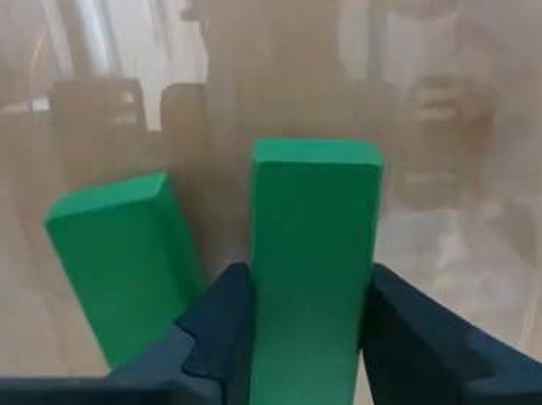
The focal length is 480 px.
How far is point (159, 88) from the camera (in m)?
0.107
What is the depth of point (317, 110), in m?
0.111
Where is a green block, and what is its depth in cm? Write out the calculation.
Location: (118, 230)
Endpoints: (74, 288), (189, 237)
Apparent size = √((189 - 74)² + (288 - 237)²) = 126 px
Physical size ≈ 2.6 cm
Depth = focal length × physical size / apparent size = 480 × 2.6 / 126 = 9.9 cm
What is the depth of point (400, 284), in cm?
9.2
